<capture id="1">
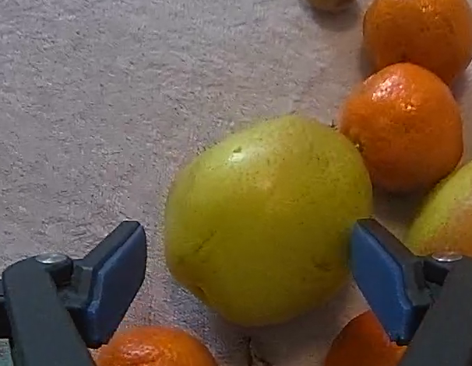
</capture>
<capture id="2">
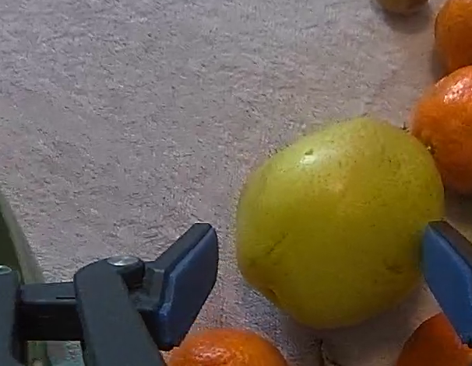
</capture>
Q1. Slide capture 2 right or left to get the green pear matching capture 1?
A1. Left.

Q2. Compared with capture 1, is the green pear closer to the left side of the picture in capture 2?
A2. No.

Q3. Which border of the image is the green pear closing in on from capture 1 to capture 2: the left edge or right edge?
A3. Right edge.

